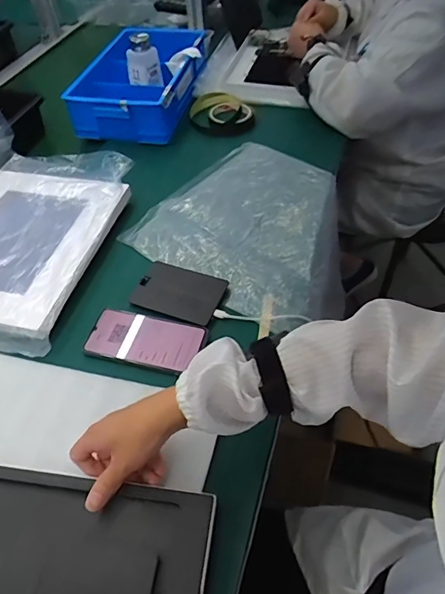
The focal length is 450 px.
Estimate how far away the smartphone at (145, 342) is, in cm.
57.4
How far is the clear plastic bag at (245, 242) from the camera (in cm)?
72.2
